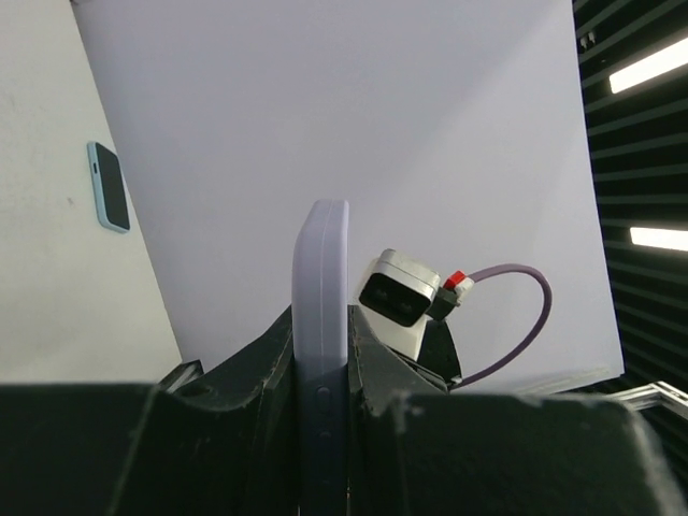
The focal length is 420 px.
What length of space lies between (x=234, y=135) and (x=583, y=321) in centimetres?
83.2

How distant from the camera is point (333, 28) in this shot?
0.822 metres

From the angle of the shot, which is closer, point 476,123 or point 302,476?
point 302,476

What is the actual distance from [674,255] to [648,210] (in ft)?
0.960

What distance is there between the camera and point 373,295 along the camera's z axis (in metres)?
0.282

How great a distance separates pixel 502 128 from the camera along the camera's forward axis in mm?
856

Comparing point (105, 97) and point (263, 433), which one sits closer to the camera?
point (263, 433)

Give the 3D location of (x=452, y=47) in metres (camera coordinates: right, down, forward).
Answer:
(0.219, -0.427, 0.833)

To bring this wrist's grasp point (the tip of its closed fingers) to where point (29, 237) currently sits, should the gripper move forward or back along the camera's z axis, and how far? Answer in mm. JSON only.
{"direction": "forward", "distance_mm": 367}

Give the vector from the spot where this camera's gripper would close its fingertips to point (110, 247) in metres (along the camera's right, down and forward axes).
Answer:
(-0.373, -0.042, 0.536)

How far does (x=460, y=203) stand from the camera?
87.0 cm

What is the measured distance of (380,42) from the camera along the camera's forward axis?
82.7 centimetres

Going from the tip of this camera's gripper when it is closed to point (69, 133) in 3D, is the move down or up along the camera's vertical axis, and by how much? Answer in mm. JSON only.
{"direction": "up", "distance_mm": 219}

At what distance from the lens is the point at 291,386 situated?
0.309ft

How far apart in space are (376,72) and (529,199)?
406mm

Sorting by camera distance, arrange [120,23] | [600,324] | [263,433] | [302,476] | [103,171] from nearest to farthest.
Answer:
[263,433], [302,476], [103,171], [120,23], [600,324]

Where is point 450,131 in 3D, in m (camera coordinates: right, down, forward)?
(0.221, -0.265, 0.853)

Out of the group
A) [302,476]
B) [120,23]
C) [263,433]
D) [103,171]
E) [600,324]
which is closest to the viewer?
[263,433]

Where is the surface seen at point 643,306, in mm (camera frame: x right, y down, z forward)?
(1892, 276, 2620)

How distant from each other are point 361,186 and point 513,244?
1.119 feet

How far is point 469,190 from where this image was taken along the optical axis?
2.849 ft

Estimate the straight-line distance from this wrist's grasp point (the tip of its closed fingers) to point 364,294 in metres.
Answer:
0.137

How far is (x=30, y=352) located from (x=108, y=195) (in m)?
0.314

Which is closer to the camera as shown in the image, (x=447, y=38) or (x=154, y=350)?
(x=154, y=350)

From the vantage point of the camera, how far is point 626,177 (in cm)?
251.8

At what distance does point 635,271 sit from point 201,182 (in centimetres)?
274.6

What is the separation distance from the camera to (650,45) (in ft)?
7.011
